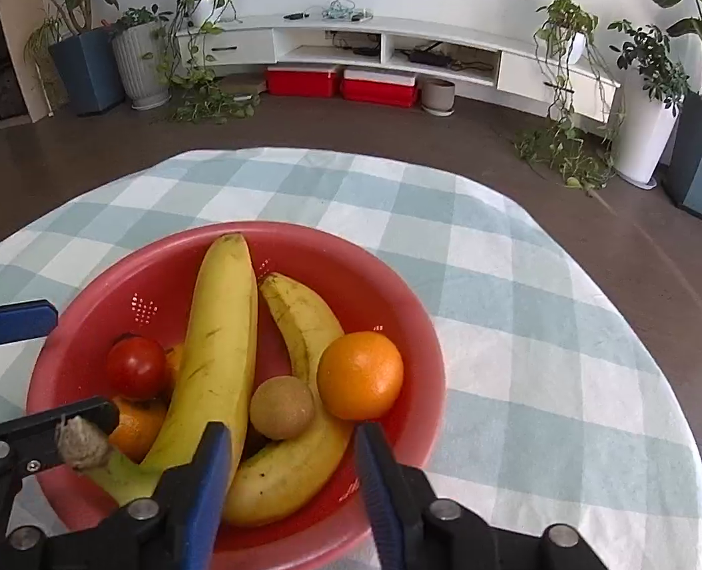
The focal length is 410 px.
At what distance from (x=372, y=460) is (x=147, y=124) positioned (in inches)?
82.21

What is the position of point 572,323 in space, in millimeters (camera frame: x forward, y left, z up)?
(256, -156, -22)

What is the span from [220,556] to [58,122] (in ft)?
9.169

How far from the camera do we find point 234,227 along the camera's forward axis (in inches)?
8.76

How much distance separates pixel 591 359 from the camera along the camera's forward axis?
235 mm

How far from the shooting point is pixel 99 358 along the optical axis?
181 mm

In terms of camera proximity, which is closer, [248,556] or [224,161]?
[248,556]

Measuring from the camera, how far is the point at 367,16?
164.7 centimetres

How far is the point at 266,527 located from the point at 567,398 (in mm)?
182

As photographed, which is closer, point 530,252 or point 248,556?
point 248,556

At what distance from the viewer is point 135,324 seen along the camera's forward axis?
203 millimetres

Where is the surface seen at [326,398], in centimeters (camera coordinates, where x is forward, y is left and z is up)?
(16.6, 1.0, -4.7)

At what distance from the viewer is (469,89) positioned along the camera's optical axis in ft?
5.955

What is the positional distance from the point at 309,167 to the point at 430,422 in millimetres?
299

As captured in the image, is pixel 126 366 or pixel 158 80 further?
pixel 158 80

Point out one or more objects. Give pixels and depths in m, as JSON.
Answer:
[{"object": "tomato", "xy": [137, 366], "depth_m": 0.164}, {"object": "kiwi", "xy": [282, 408], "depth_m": 0.157}, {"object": "red bowl", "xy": [413, 334], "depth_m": 0.178}]

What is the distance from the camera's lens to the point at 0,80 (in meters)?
1.837

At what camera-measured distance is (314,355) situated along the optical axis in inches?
7.57
